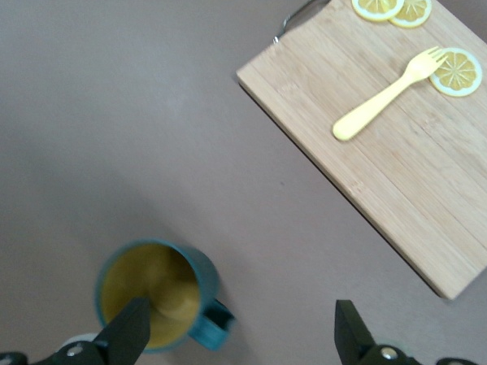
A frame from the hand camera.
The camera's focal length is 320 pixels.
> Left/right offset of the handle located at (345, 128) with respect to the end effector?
98 mm to the right
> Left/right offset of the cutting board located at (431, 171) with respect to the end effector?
188 mm to the right
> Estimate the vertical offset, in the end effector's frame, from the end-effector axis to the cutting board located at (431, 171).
75 mm up
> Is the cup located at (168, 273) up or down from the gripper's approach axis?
down
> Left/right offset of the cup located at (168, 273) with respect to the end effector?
88 mm to the left
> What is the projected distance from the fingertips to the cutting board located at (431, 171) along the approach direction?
174 mm
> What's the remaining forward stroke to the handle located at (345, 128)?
180 mm
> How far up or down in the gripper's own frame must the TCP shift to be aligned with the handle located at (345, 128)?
120 mm up
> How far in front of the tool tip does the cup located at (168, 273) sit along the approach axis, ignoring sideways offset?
163 mm
